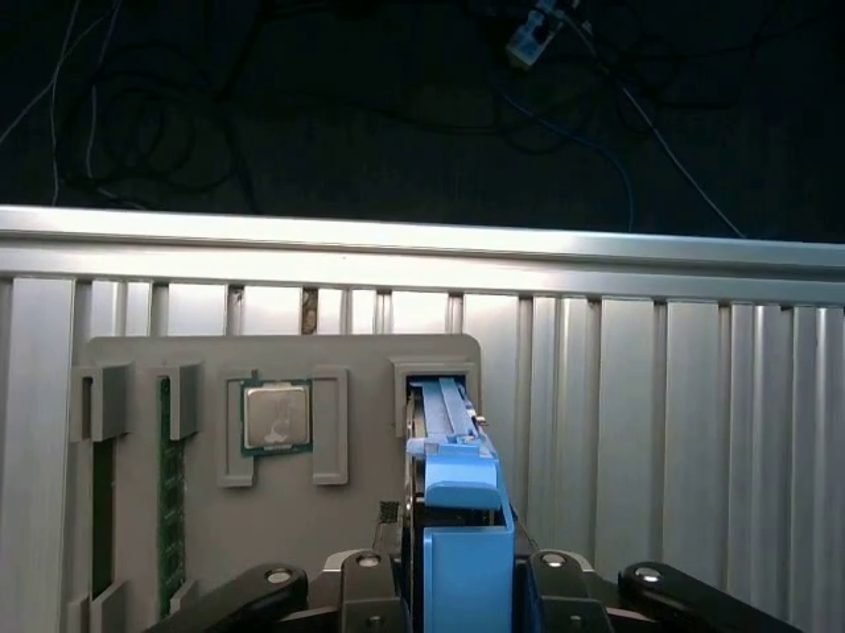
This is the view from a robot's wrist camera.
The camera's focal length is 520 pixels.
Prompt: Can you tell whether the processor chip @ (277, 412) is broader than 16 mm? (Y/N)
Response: Y

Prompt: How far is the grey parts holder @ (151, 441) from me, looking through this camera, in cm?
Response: 25.6 cm.

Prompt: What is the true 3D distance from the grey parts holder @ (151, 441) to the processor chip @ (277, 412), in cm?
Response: Approximately 6.4 cm.

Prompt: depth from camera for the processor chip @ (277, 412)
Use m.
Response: 0.257 m.

